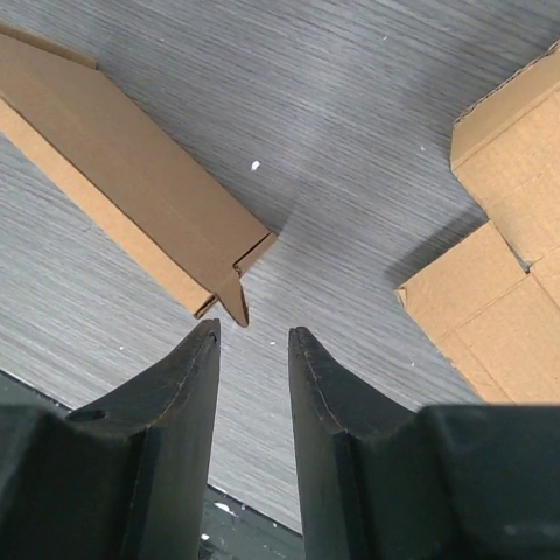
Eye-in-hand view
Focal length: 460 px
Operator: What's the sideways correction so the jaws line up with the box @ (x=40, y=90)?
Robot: Something like 7.7 cm to the left.
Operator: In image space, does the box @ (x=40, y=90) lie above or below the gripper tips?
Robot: In the photo, the box @ (x=40, y=90) is above the gripper tips.
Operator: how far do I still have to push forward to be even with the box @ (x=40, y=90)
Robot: Approx. 7.5 cm.
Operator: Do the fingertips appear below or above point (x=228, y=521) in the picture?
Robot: In the picture, the fingertips are above point (x=228, y=521).
